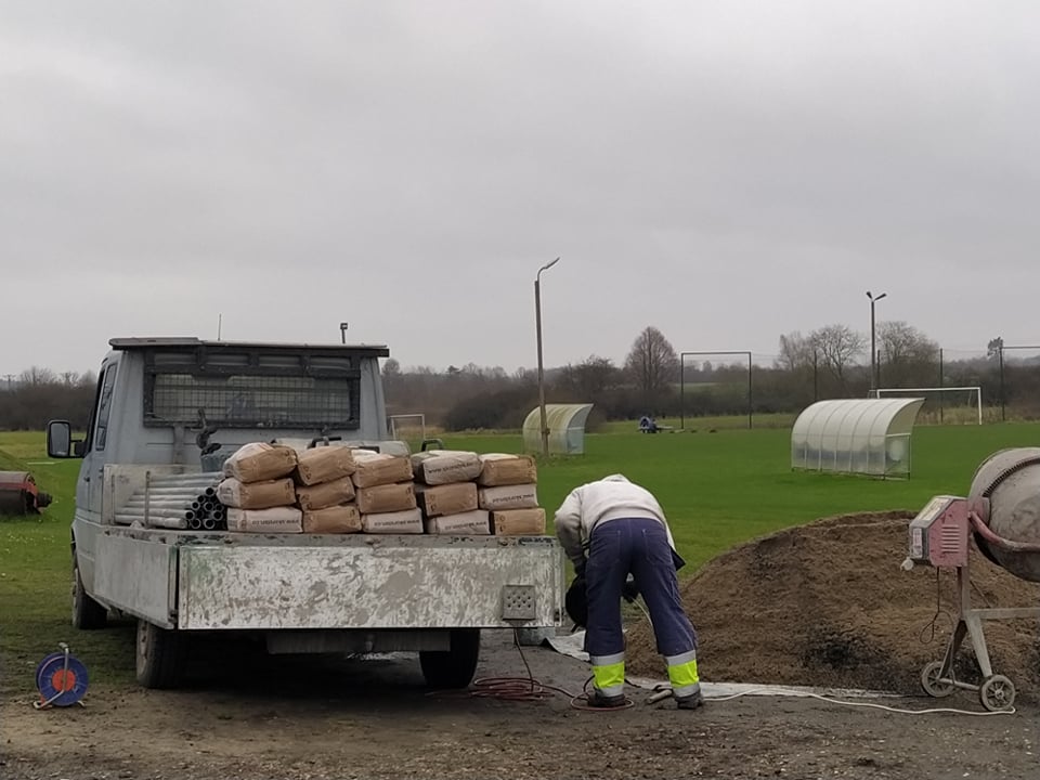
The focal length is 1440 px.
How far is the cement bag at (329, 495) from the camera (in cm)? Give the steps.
Endpoints: (297, 500), (354, 488)
True size: about 34.4 cm
Size in the image = sqrt((354 - 297)^2 + (500 - 488)^2) = 58 px
Depth = focal length * true size / size in the image = 1440 * 34.4 / 58 = 854.1 cm
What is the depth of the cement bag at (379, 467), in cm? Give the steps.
Endpoints: (352, 474), (413, 476)
True size: about 36.2 cm
Size in the image = sqrt((413 - 352)^2 + (476 - 474)^2) = 61 px
Depth = focal length * true size / size in the image = 1440 * 36.2 / 61 = 854.6 cm
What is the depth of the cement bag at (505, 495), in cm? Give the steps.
Endpoints: (478, 500), (537, 495)
True size: about 36.1 cm
Size in the image = sqrt((537 - 478)^2 + (500 - 495)^2) = 59 px
Depth = focal length * true size / size in the image = 1440 * 36.1 / 59 = 881.1 cm
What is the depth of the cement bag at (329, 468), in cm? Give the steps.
Endpoints: (296, 471), (354, 458)
True size: about 34.5 cm
Size in the image = sqrt((354 - 296)^2 + (471 - 458)^2) = 59 px
Depth = focal length * true size / size in the image = 1440 * 34.5 / 59 = 842.0 cm
